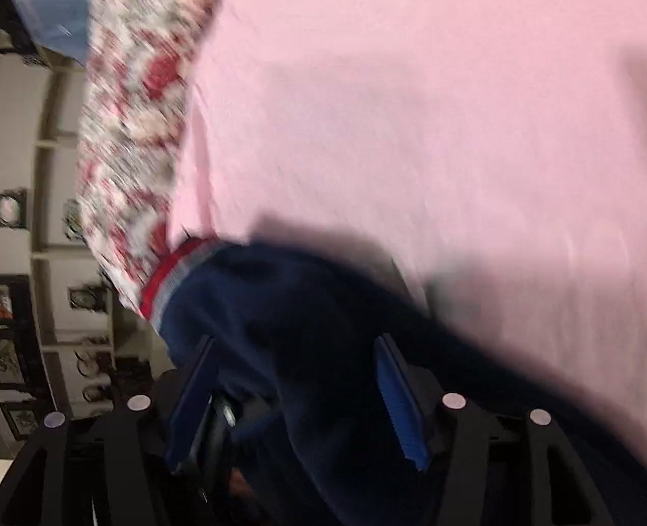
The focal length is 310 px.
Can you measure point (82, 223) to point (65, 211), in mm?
1851 mm
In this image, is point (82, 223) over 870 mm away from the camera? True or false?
false
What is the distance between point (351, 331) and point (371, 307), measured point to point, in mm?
14 mm
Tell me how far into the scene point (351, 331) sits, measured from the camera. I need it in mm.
133 mm
